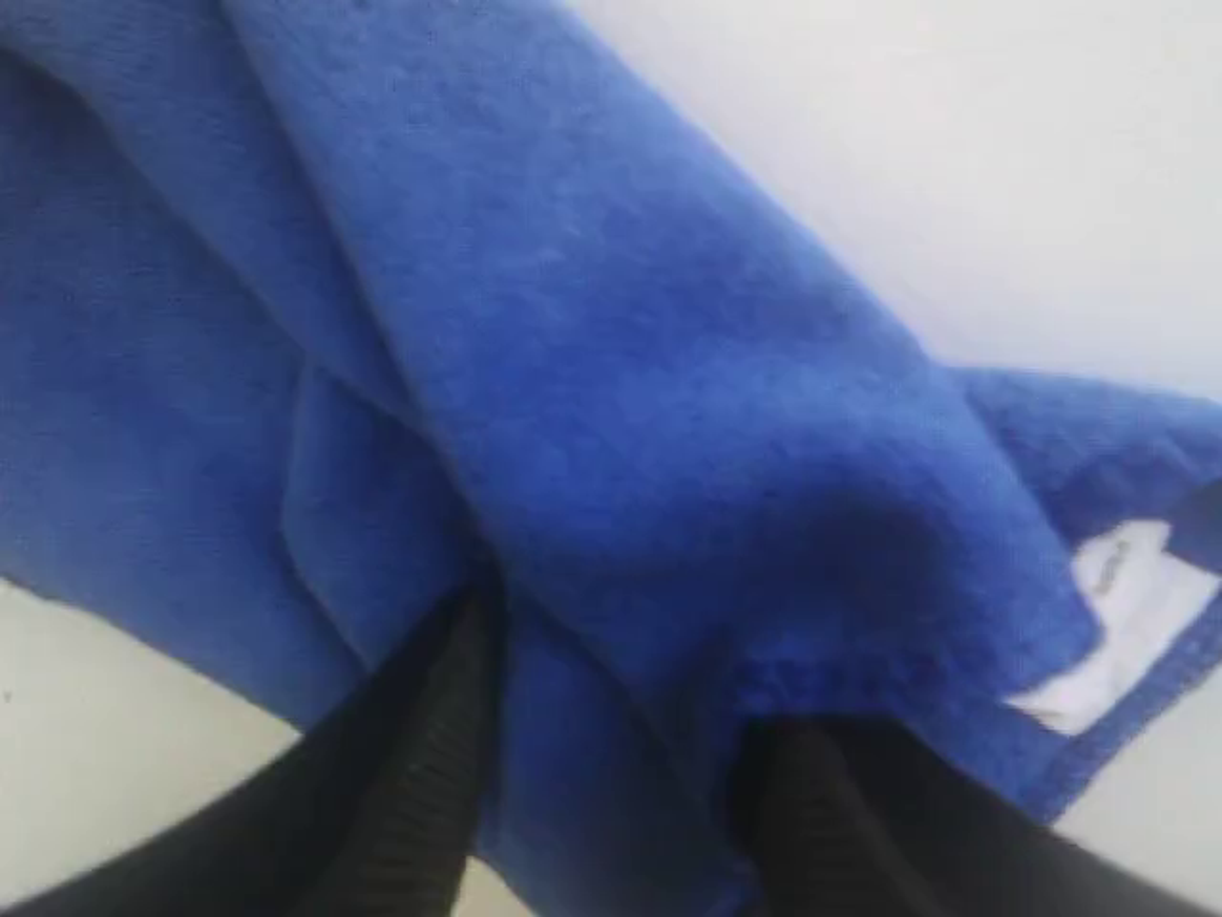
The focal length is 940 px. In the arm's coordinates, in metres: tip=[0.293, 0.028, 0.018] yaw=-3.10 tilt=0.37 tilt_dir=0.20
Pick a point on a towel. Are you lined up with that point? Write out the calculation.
Towel: pixel (631, 383)
Going straight down, the gripper lands at: (604, 666)
Offset right in the image ≈ 0.002 m
Offset up in the image ≈ 0.039 m
Image right, in the arm's axes = (cos(yaw), sin(yaw)) = (cos(-3.10), sin(-3.10)) = (-0.999, -0.042)
Image up, in the arm's axes = (-sin(yaw), cos(yaw)) = (0.042, -0.999)
Move = offset right × image right + offset up × image up = 0.002 × (-0.999, -0.042) + 0.039 × (0.042, -0.999) = (0.000, -0.039) m
New position = tip + move = (0.293, 0.028) + (0.000, -0.039) = (0.293, -0.011) m
Length of the move = √(0.000² + (-0.039)²) = 0.039 m
Lined up (within 0.02 m)? 0.039 ≥ 0.02, so no
